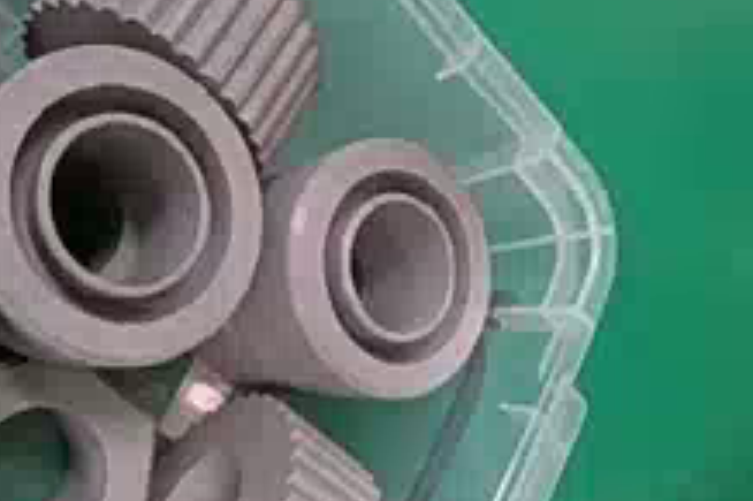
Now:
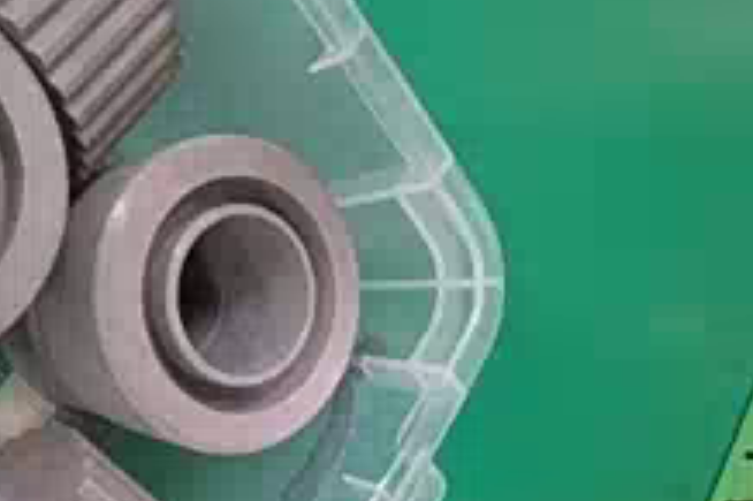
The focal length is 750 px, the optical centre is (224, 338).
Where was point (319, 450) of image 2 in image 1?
[473, 389]
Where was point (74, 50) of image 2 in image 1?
[254, 91]
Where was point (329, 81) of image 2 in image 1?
[453, 84]
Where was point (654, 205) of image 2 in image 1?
[734, 142]
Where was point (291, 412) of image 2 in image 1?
[449, 358]
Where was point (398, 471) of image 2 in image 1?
[547, 395]
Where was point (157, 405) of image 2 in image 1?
[344, 363]
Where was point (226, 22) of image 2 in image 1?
[361, 48]
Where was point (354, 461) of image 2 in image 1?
[503, 395]
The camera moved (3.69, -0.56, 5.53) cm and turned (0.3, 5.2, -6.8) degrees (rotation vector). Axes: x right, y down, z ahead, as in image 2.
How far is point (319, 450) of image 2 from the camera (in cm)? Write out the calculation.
Same point in image 1: (473, 389)
Lens distortion: small
Corrected for the turn = (473, 389) rotated by (-0.3, -5.2, 6.8) degrees = (392, 416)
Disparity in x = 392 − 319 = 73 px
Pixels from centre = 392 − 224 = 168 px
Depth = (focal length × move right − pixels from centre × move ahead) ÷ disparity = (750 × 3.69 − 168 × 5.53) ÷ 73 = (2767.5 − 929.04) ÷ 73 = 1838.46 ÷ 73 = 25.2 cm
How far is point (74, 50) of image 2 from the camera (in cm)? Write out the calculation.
Same point in image 1: (254, 91)
Lens distortion: small
Corrected for the turn = (254, 91) rotated by (-0.3, -5.2, 6.8) degrees = (215, 97)
Disparity in x = 215 − 74 = 141 px
Pixels from centre = 215 − 224 = -9 px
Depth = (focal length × move right − pixels from centre × move ahead) ÷ disparity = (750 × 3.69 − (-9) × 5.53) ÷ 141 = (2767.5 − (-49.77)) ÷ 141 = 2817.27 ÷ 141 = 20.0 cm
